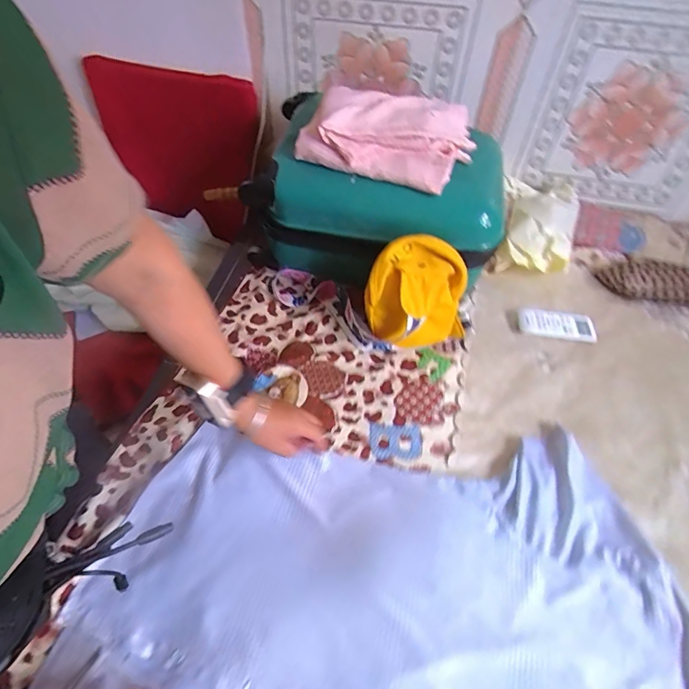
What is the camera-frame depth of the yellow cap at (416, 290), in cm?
66.9
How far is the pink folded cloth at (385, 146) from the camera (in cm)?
68.5
